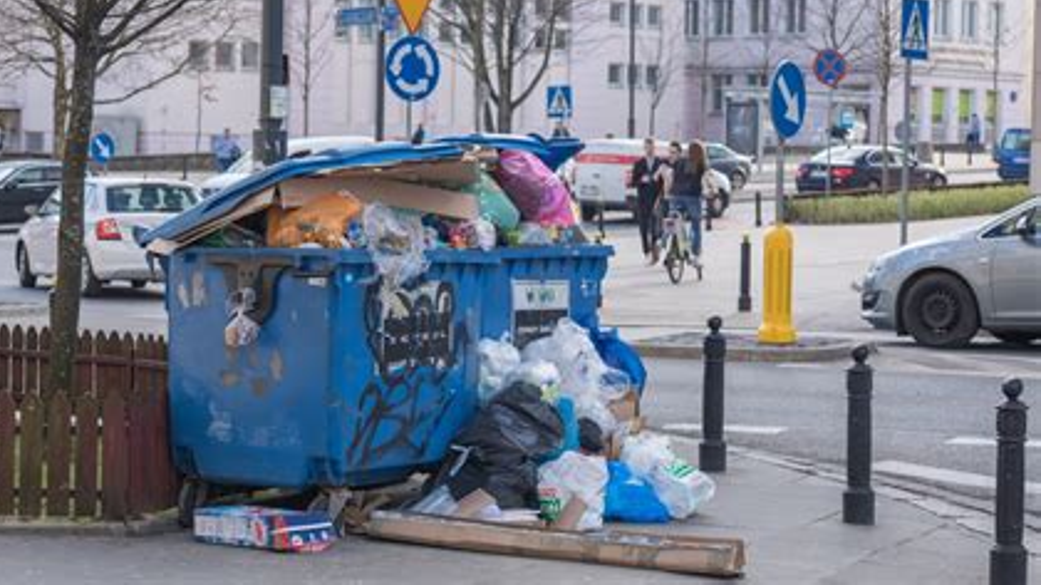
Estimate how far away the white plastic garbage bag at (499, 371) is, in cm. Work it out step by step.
Edge pixels: (488, 337), (488, 398)
Physical span ≈ 30.5 cm
Span in the image = 398 - 337 = 61 px
Focal length ≈ 2120 px
Distance = focal length * physical span / span in the image = 2120 * 30.5 / 61 = 1060.0 cm
